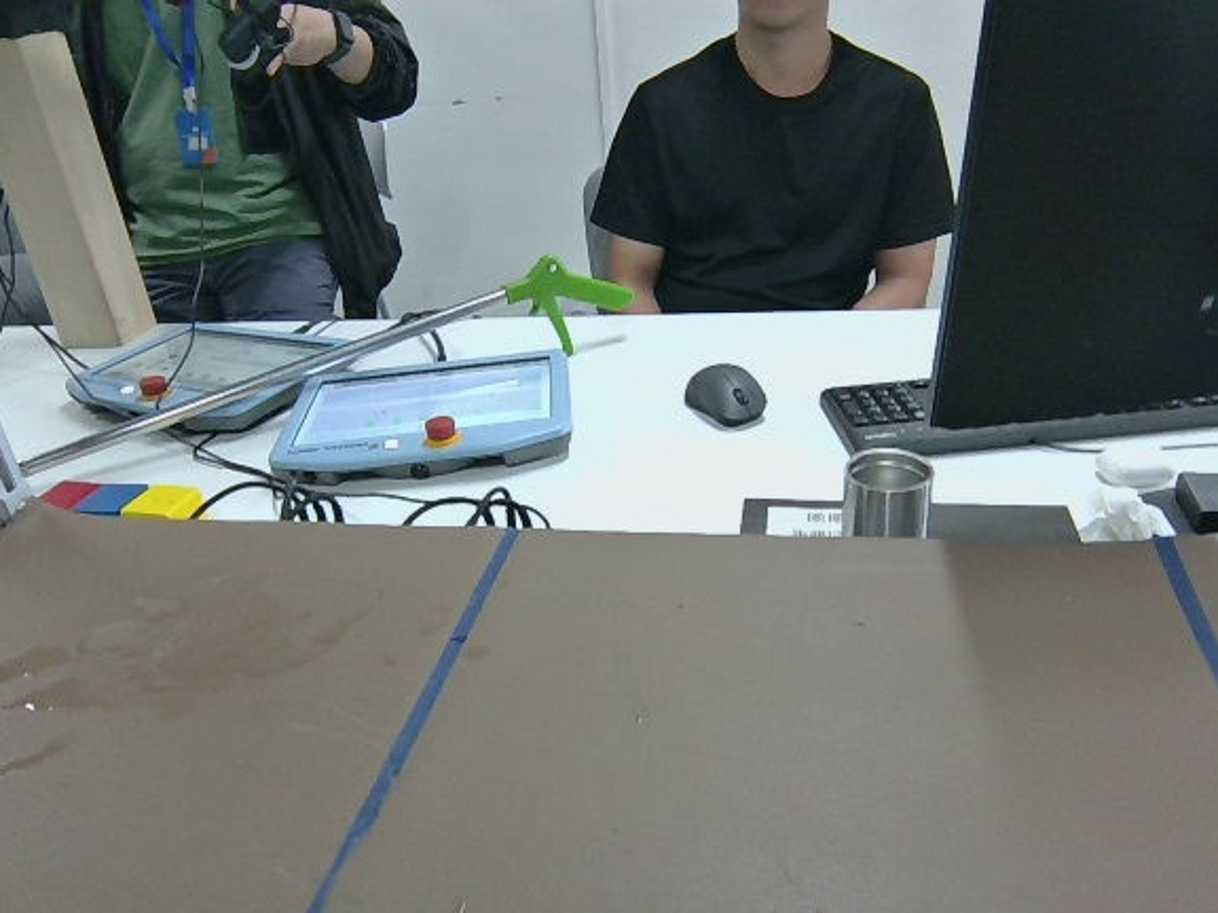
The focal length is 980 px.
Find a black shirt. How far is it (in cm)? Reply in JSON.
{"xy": [770, 199], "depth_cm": 140.9}
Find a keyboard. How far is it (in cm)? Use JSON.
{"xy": [870, 413], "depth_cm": 94.5}
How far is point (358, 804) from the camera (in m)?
0.45
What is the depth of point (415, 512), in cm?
87.2
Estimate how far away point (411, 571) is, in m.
0.62
